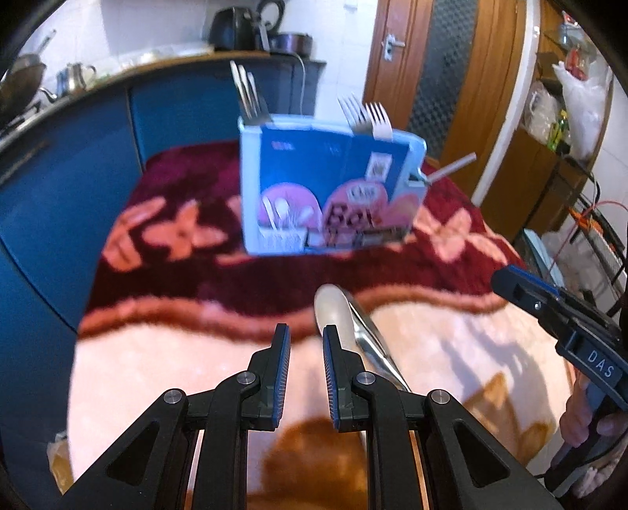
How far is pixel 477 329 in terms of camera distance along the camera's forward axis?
19.0 centimetres

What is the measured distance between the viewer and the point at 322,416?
13.9cm

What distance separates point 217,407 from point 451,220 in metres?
0.390

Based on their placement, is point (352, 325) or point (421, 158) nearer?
point (352, 325)

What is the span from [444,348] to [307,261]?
14.9 cm

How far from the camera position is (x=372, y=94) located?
1115mm

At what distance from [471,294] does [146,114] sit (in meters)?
0.689

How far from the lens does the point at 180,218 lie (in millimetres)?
254

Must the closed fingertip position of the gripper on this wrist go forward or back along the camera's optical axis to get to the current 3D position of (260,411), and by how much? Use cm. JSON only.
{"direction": "back", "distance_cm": 6.5}

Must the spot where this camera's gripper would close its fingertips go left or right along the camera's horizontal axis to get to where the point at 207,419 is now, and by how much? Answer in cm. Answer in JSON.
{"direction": "left", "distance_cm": 2.9}

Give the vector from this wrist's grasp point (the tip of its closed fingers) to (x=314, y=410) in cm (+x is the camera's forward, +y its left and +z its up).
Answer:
(1.1, -0.4, -6.0)

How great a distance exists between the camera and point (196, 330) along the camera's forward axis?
0.557 ft

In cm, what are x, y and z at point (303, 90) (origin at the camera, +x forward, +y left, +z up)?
(105.3, 2.9, 95.9)

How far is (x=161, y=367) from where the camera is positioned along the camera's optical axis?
0.146 metres

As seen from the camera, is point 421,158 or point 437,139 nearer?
point 421,158

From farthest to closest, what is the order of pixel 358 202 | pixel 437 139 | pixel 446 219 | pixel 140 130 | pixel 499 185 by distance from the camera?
1. pixel 437 139
2. pixel 499 185
3. pixel 140 130
4. pixel 446 219
5. pixel 358 202

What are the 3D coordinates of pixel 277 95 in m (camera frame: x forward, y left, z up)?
(0.860, 0.137, 0.761)

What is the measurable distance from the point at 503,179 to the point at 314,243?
1.377 m

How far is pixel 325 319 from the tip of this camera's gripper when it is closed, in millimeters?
50

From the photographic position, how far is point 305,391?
0.494 ft

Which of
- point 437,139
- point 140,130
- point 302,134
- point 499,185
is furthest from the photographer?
point 437,139

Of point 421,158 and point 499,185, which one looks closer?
point 421,158

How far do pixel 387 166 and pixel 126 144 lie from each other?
0.539 m

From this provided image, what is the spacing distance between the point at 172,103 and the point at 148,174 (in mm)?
282

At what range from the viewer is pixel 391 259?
0.792ft

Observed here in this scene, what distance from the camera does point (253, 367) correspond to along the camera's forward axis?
87 mm

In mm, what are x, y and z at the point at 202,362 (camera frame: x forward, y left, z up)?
(155, 77, -68)
